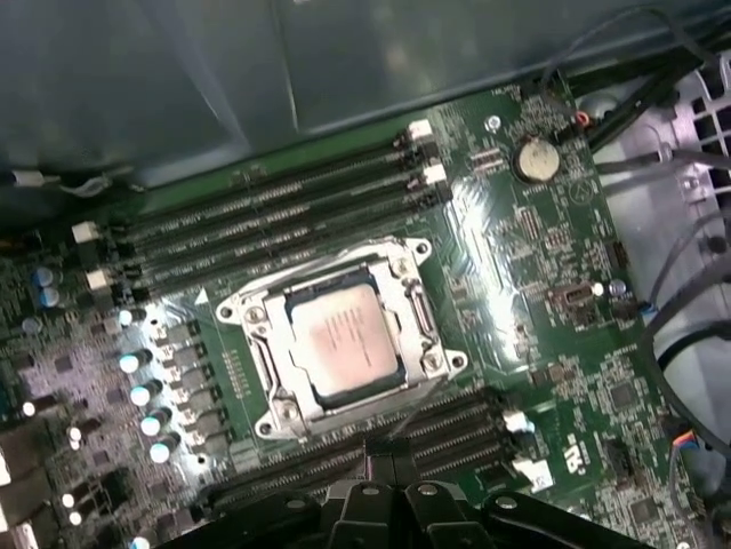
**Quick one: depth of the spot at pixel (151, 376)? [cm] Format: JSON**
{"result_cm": 20.2}

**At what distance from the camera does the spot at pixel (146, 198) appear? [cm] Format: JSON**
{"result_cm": 20.2}

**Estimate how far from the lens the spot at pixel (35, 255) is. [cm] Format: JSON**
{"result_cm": 19.8}

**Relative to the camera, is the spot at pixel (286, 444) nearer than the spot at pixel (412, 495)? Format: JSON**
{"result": false}

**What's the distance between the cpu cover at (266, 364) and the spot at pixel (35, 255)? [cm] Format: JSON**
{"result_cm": 11.3}

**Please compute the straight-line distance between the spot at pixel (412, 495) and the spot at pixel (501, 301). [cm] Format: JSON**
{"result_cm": 12.8}

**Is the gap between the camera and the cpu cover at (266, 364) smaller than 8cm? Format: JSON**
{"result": false}

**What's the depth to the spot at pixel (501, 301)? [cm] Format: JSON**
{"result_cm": 21.7}

